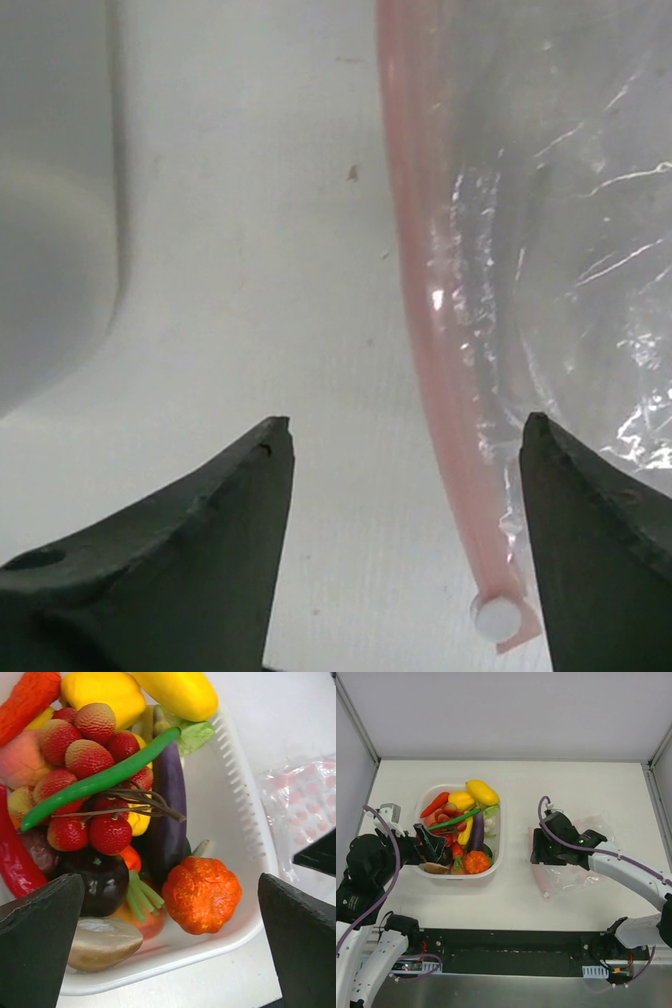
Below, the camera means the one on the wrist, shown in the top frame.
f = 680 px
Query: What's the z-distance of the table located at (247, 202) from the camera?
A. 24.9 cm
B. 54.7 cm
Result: A
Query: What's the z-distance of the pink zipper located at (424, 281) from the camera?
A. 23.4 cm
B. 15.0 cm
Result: A
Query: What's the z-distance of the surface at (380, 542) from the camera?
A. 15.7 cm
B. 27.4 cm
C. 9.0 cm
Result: B
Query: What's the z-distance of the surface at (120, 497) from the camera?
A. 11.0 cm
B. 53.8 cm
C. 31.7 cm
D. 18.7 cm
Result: C
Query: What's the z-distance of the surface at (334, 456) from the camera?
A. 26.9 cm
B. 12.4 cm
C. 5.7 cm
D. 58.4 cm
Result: A
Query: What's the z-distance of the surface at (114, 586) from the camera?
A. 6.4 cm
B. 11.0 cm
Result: A
